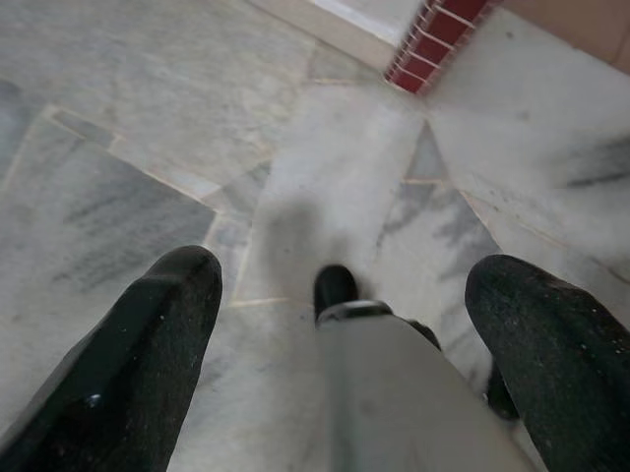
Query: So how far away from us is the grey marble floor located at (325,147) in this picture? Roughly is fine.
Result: Roughly 661 millimetres
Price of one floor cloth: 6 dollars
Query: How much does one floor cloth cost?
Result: 6 dollars
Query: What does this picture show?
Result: A gripper with dark fingers points down at a grey and white marble floor, with a grey object with black parts between the fingers and a red item with white lines near the top.
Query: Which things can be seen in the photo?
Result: Two dark gripper fingers, a grey object with black parts, a marble floor and a red item with white lines.
